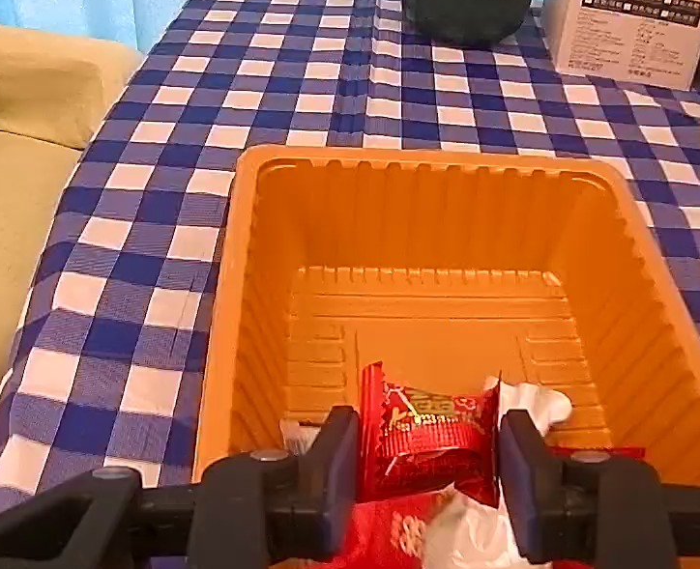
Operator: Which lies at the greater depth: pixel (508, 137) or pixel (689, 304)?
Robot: pixel (508, 137)
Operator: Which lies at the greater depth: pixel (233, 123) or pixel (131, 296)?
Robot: pixel (233, 123)
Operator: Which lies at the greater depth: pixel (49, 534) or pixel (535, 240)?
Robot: pixel (535, 240)
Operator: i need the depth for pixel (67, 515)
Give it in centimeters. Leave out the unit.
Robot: 8.8
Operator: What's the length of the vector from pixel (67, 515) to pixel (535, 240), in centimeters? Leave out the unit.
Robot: 35.5
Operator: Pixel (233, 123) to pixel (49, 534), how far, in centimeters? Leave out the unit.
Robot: 45.9
